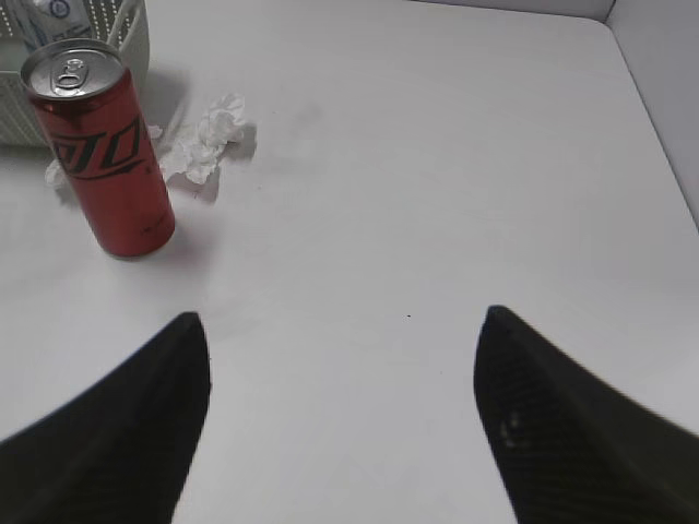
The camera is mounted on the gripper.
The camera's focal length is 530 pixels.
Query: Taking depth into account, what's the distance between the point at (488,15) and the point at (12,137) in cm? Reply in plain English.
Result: Around 51 centimeters.
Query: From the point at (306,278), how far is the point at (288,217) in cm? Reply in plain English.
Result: Just about 6 centimeters.
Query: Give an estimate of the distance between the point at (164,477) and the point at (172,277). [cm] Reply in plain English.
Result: I get 29 centimeters.
